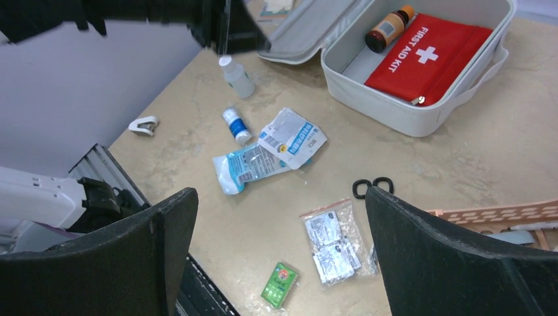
Figure out whether the point at (x=394, y=134) or the point at (x=188, y=62) is nearer the camera.
point at (x=394, y=134)
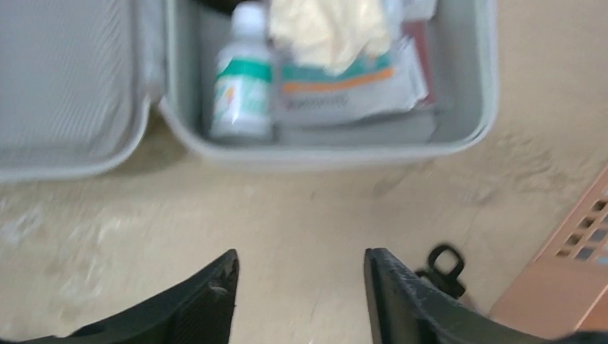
Figure out whether the point at (x=570, y=202) or the point at (x=367, y=154) is nearer the camera.
point at (x=367, y=154)
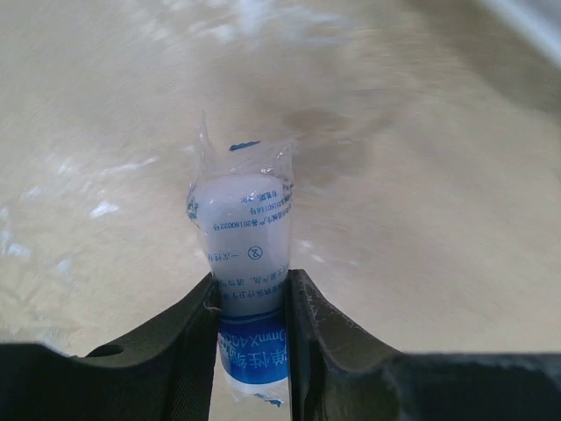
Figure out whether the point at (x=111, y=277) or the point at (x=415, y=324) is nearer the camera.
point at (x=111, y=277)
